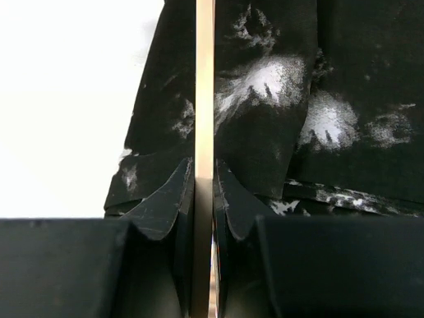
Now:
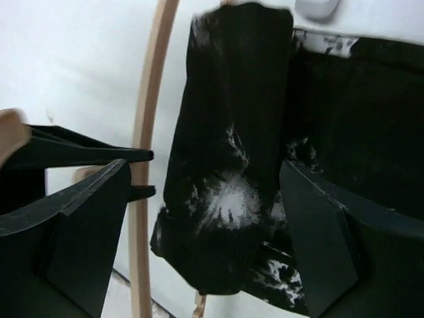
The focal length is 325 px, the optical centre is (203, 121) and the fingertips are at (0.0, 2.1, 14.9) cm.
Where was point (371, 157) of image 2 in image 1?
[381, 51]
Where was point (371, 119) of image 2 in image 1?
[376, 11]
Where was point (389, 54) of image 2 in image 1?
out of view
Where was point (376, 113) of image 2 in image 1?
[381, 4]
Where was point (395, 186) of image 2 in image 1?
[411, 80]
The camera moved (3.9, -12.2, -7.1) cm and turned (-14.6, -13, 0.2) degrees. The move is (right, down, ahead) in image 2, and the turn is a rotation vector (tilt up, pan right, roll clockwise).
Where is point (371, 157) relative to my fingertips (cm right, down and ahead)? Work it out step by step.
Same point in image 1: (381, 51)
Lens distortion: small
Without the rotation = (381, 51) rotated by (14.6, 13, -0.2) degrees = (521, -68)
Shift in y = -68 − 157 = -225 px
Pixels from centre = -68 − 121 = -189 px
Depth = (focal length × move down − pixels from centre × move ahead) ÷ shift = (325 × (-12.2) − (-189) × (-7.1)) ÷ (-225) = (-3965 − 1341.9) ÷ (-225) = -5306.9 ÷ (-225) = 23.6 cm
Right of the camera = (x − centre x) × depth ÷ focal length = (371 − 203) × 23.6 ÷ 325 = 12.2 cm
Down from the camera = (y − centre y) × depth ÷ focal length = (157 − 121) × 23.6 ÷ 325 = 2.6 cm
From the fingertips = (right, down, depth) − fingertips = (12.2, 2.6, 23.6) − (0.0, 2.1, 14.9) = (12.2, 0.5, 8.7) cm
If I closed now, would that point be between the fingertips? no
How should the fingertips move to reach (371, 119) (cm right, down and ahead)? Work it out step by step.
Same point in image 1: (376, 11)
Lens distortion: small
Without the rotation = (376, 11) rotated by (14.6, 13, -0.2) degrees = (524, -127)
Shift in y = -127 − 119 = -246 px
Pixels from centre = -127 − 121 = -248 px
Depth = (focal length × move down − pixels from centre × move ahead) ÷ shift = (325 × (-12.2) − (-248) × (-7.1)) ÷ (-246) = (-3965 − 1760.8) ÷ (-246) = -5725.8 ÷ (-246) = 23.3 cm
Right of the camera = (x − centre x) × depth ÷ focal length = (371 − 203) × 23.3 ÷ 325 = 12.0 cm
Down from the camera = (y − centre y) × depth ÷ focal length = (119 − 121) × 23.3 ÷ 325 = -0.1 cm
From the fingertips = (right, down, depth) − fingertips = (12.0, -0.1, 23.3) − (0.0, 2.1, 14.9) = (12.0, -2.2, 8.4) cm
If I closed now, would that point be between the fingertips? no
